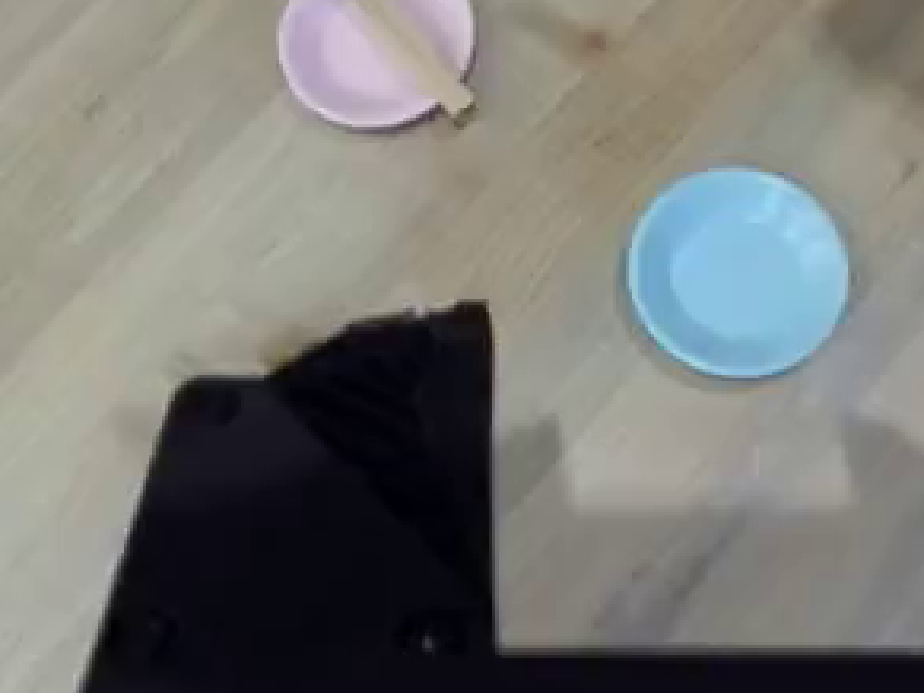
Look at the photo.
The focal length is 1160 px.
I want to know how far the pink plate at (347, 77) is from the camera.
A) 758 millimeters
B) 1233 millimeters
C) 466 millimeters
C

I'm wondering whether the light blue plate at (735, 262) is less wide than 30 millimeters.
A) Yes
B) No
B

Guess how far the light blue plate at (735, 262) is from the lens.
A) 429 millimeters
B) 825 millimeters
A

